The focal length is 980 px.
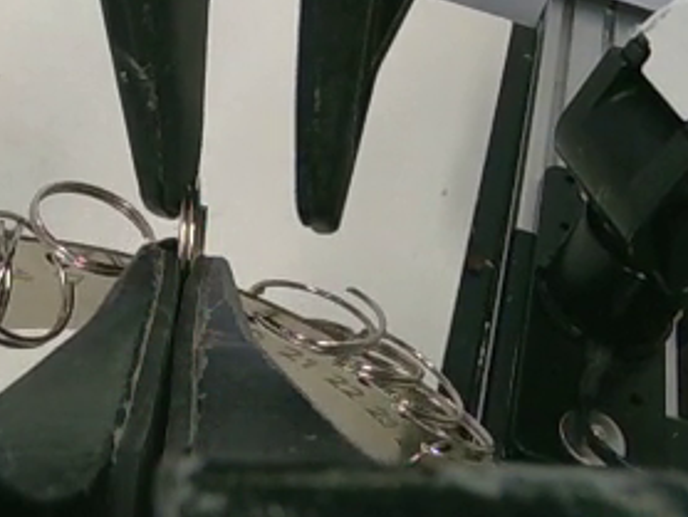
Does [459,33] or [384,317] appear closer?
[384,317]

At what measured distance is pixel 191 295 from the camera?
0.398 feet

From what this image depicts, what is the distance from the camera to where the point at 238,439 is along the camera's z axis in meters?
0.081

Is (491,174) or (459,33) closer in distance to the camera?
(491,174)

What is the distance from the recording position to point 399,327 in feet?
1.594

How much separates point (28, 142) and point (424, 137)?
230 mm

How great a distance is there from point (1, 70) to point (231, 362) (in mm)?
491

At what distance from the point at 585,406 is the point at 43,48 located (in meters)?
0.358

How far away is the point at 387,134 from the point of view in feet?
1.900

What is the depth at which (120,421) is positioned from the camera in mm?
83

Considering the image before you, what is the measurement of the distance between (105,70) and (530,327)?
27.9 cm

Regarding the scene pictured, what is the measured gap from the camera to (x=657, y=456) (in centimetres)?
46.5

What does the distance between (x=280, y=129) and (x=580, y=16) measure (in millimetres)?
272

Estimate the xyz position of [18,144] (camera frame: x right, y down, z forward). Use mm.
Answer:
(-175, -61, 505)

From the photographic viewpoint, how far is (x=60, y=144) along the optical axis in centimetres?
51.2

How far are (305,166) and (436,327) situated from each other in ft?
1.179

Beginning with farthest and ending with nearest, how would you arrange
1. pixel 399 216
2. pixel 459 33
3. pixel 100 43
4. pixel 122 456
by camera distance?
pixel 459 33 → pixel 100 43 → pixel 399 216 → pixel 122 456

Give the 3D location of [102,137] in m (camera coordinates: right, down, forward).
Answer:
(-0.133, -0.066, 0.523)

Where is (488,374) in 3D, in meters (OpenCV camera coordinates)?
(0.067, 0.054, 0.479)

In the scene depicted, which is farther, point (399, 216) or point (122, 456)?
point (399, 216)

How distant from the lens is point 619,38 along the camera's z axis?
70.2 cm

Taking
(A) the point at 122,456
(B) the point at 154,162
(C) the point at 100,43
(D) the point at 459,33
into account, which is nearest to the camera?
(A) the point at 122,456

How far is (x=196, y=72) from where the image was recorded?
14.6 centimetres
